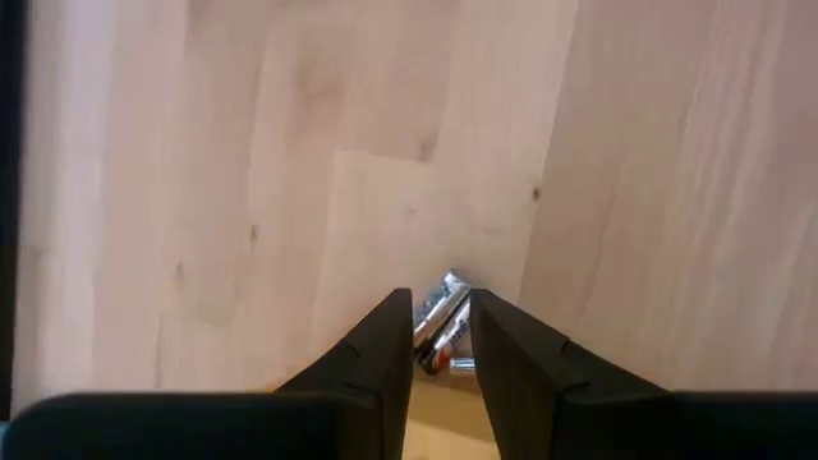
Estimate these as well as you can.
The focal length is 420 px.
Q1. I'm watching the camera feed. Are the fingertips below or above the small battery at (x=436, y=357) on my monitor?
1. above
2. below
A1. 1. above

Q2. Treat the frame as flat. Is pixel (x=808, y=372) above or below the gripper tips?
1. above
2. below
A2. 2. below

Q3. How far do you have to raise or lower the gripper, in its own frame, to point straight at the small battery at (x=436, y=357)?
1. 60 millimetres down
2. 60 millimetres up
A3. 1. 60 millimetres down

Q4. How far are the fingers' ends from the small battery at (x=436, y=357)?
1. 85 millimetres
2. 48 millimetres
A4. 1. 85 millimetres

